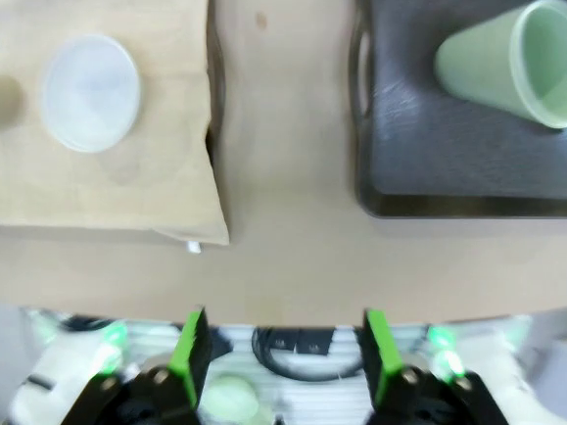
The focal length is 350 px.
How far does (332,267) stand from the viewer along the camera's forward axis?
1.344 ft

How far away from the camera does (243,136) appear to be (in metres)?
0.360

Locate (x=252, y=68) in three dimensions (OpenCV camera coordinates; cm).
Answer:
(-3.1, -14.4, 33.5)

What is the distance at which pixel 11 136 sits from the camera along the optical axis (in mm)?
351

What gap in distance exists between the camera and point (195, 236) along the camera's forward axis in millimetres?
393

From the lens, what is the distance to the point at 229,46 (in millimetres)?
328

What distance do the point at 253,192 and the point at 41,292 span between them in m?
0.364

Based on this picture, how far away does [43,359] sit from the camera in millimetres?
526

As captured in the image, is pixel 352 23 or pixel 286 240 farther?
pixel 286 240

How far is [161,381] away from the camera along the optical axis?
0.096 metres

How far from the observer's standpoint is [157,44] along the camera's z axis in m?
0.317

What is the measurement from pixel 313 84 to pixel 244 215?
159mm

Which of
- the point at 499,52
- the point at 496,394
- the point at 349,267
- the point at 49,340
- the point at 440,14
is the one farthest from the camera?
the point at 49,340

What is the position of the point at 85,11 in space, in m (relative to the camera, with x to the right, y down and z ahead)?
(-0.213, -0.222, 0.301)

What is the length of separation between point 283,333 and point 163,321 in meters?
0.238

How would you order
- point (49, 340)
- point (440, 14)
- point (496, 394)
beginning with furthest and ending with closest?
point (49, 340) > point (496, 394) > point (440, 14)

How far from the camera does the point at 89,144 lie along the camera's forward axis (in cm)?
31.3

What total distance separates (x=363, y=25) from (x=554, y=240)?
377 millimetres

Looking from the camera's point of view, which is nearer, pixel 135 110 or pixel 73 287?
pixel 135 110

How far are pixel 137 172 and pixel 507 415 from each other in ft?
2.083

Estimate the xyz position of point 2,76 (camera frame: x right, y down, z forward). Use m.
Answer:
(-0.343, -0.171, 0.316)

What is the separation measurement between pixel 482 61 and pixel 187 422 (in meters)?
0.272
